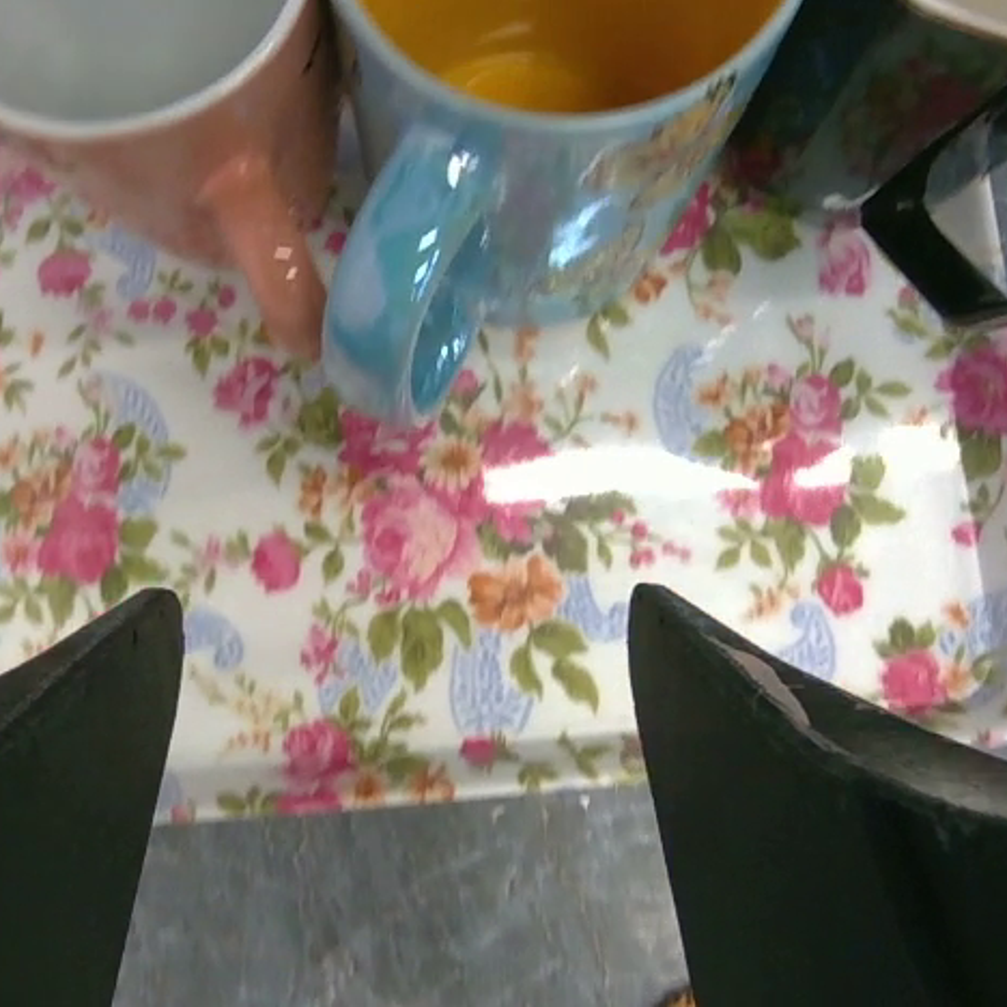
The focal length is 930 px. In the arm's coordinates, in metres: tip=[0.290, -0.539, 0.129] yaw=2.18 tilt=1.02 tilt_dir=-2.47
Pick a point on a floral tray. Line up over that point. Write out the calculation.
Floral tray: at (749, 446)
Where the gripper would land: (444, 615)
Error right in the image ≈ 0.085 m
Error up in the image ≈ 0.045 m
Image right, in the arm's axes = (cos(yaw), sin(yaw)) = (cos(2.18), sin(2.18)) = (-0.572, 0.820)
Image up, in the arm's axes = (-sin(yaw), cos(yaw)) = (-0.820, -0.572)
Move = error right * image right + error up * image up = 0.085 * (-0.572, 0.820) + 0.045 * (-0.820, -0.572) = (-0.086, 0.044) m
Goal = tip + move = (0.290, -0.539) + (-0.086, 0.044) = (0.204, -0.495) m
Distance to move = sqrt((-0.086)^2 + 0.044^2) = 0.097 m
Lined up to begin with (within 0.02 m)? 0.097 >= 0.02, so no
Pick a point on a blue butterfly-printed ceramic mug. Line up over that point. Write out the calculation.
Blue butterfly-printed ceramic mug: at (547, 87)
Where the gripper would land: (444, 615)
Error right in the image ≈ 0.032 m
Error up in the image ≈ 0.147 m
Image right, in the arm's axes = (cos(yaw), sin(yaw)) = (cos(2.18), sin(2.18)) = (-0.572, 0.820)
Image up, in the arm's axes = (-sin(yaw), cos(yaw)) = (-0.820, -0.572)
Move = error right * image right + error up * image up = 0.032 * (-0.572, 0.820) + 0.147 * (-0.820, -0.572) = (-0.139, -0.058) m
Goal = tip + move = (0.290, -0.539) + (-0.139, -0.058) = (0.151, -0.597) m
Distance to move = sqrt((-0.139)^2 + (-0.058)^2) = 0.151 m
Lined up to begin with (within 0.02 m)? 0.151 >= 0.02, so no
